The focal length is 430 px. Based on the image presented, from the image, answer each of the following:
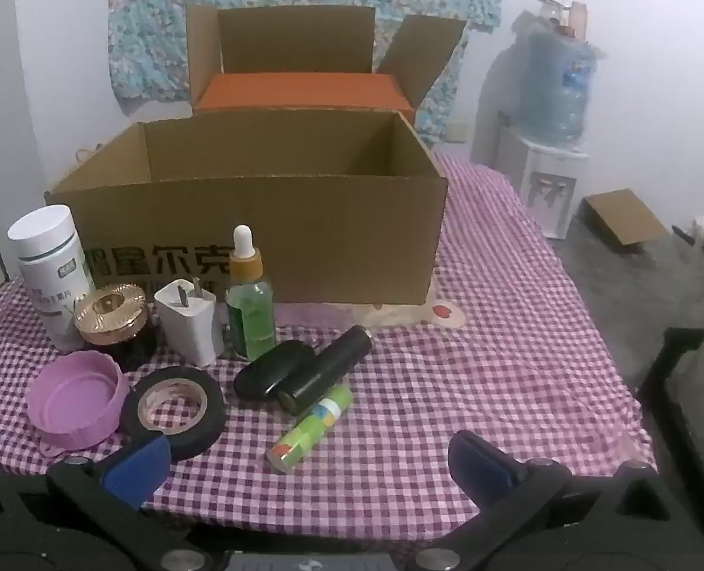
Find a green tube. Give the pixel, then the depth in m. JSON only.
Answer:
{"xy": [312, 429], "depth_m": 0.234}

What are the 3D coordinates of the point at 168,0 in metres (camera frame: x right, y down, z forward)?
(-0.575, -0.981, 1.149)

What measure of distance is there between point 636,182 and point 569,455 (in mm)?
1889

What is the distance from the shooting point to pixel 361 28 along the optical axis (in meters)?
0.996

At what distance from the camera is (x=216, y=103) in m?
0.743

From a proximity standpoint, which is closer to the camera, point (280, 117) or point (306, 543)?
point (306, 543)

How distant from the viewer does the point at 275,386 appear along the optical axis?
0.864 ft

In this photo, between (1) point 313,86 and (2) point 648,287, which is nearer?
(1) point 313,86

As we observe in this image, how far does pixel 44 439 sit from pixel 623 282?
1.613 metres

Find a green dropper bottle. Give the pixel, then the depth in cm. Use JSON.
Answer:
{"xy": [248, 307], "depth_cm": 26.7}

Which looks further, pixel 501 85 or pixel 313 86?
pixel 501 85

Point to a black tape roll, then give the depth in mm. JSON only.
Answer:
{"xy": [174, 406], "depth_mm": 251}

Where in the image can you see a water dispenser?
(548, 126)

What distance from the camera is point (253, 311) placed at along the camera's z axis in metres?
0.269

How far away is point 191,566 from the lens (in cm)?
4.8

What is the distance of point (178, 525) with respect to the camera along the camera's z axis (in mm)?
198

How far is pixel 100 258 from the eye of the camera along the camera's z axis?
0.307m

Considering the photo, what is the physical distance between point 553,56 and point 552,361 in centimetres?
126.6

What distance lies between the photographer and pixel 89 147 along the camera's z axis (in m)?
1.142

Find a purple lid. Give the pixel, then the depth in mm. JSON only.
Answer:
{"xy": [75, 400], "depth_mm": 244}

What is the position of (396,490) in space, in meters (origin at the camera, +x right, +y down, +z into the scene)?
(0.026, 0.109, 0.217)

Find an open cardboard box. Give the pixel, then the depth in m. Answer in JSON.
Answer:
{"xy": [314, 237], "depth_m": 0.310}

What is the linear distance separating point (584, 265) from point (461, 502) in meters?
1.420
